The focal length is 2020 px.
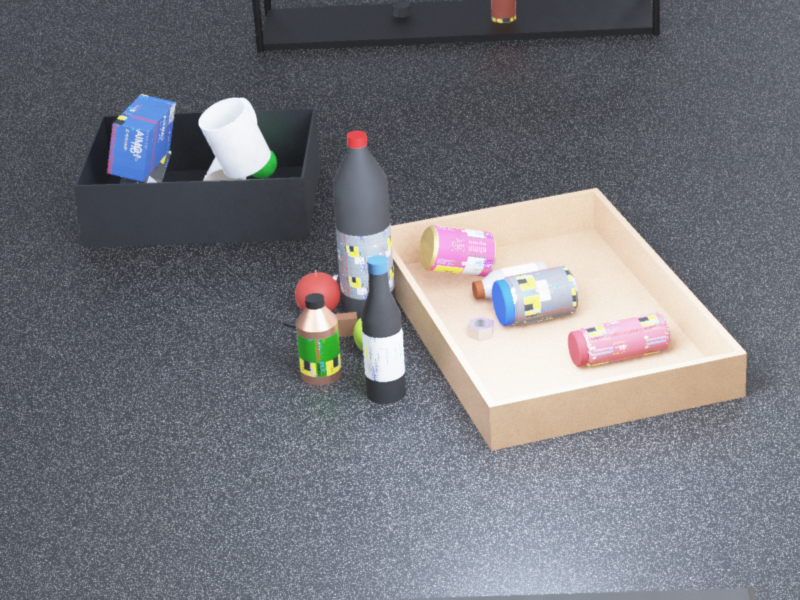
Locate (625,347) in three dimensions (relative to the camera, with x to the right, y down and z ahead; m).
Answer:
(0.344, 0.073, 3.080)

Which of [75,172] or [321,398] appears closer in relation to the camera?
[321,398]

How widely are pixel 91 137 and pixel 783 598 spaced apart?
190.2 centimetres

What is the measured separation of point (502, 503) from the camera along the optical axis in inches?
110.32

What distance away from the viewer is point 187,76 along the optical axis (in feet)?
13.825

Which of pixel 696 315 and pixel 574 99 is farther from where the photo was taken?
pixel 574 99

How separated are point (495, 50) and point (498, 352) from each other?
4.096 ft

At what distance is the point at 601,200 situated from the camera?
11.274 feet

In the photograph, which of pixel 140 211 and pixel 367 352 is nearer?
pixel 367 352

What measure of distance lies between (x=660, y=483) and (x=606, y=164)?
1.041m

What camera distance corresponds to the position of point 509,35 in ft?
14.055

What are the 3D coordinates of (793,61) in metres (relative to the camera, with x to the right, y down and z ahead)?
(0.801, -0.485, 4.105)

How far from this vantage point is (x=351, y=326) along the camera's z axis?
3223 millimetres

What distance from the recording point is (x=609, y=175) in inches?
145.30

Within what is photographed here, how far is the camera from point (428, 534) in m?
2.748

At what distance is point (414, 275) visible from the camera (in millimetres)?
3391

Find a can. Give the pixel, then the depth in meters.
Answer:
[457, 251], 3.247 meters

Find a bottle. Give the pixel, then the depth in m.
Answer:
[360, 221], 3.182 m

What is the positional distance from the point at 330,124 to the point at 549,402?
1.212 meters
